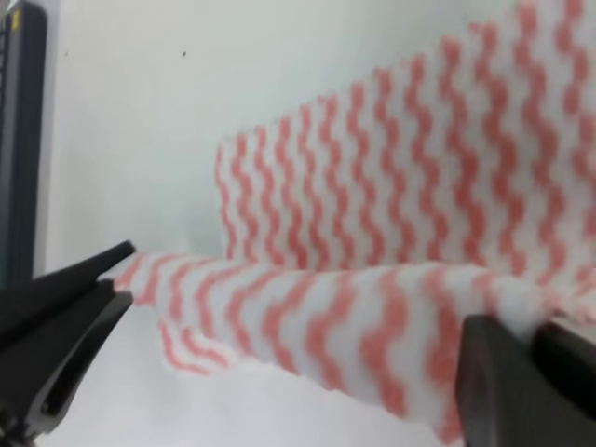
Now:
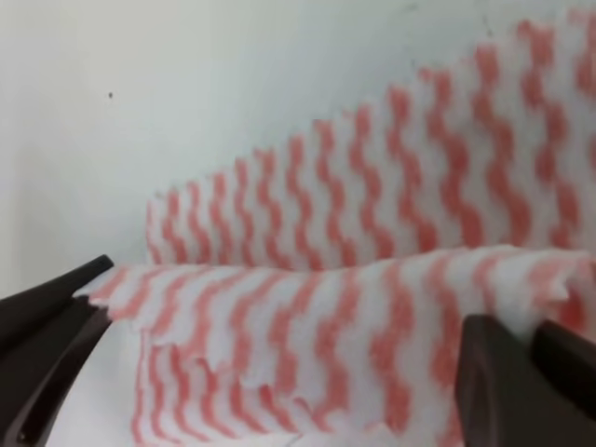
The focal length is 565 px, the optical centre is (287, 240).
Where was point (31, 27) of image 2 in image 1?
out of view
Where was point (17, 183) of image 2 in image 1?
[89, 137]
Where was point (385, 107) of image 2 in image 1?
[436, 57]
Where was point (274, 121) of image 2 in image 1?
[336, 73]
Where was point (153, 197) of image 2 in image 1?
[221, 143]
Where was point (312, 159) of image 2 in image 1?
[370, 103]
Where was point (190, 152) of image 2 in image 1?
[257, 102]
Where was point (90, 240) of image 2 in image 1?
[160, 183]
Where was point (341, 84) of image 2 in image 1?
[398, 39]
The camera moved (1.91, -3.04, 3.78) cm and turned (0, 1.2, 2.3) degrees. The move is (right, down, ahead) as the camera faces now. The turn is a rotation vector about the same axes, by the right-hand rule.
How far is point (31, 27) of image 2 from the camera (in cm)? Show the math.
In image 1: out of view, so can't triangulate
Depth ≈ 34.9 cm
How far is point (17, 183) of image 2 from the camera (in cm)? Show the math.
In image 1: (89, 137)
Lens distortion: small
Without the rotation = (89, 137) rotated by (0, -1.2, -2.3) degrees = (72, 145)
Parallax in x = 72 - 17 = 55 px
Pixels from centre = 72 - 287 = -215 px
Depth = (focal length * move right - pixels from centre * move ahead) / parallax = (565 * 1.91 - (-215) * 3.78) / 55 = (1079.15 - (-812.7)) / 55 = 1891.85 / 55 = 34.4 cm
